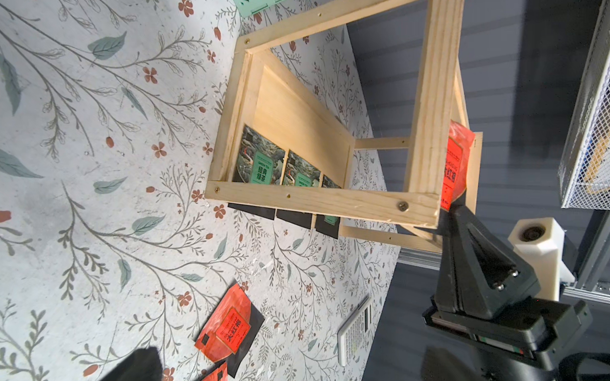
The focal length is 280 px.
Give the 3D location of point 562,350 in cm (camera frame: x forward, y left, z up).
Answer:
(20.1, -17.9, -10.5)

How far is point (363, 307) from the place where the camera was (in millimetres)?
679

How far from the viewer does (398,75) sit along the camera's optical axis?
23.63 inches

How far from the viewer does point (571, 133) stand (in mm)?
502

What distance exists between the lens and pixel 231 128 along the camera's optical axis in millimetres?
305

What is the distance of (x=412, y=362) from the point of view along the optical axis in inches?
30.08

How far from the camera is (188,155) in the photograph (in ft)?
0.93

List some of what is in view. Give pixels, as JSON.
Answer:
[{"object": "orange-red tea bag", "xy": [456, 162]}]

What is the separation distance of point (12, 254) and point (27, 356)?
70 millimetres

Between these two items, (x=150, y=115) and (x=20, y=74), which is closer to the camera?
(x=20, y=74)

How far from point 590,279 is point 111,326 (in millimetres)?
985

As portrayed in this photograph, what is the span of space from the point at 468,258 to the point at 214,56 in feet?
1.01

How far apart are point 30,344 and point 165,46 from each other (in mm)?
251

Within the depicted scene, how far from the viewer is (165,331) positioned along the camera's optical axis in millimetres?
268

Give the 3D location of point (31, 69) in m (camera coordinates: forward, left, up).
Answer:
(0.183, 0.188, 0.077)

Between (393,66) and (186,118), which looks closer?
(186,118)

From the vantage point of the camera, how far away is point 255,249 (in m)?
0.37
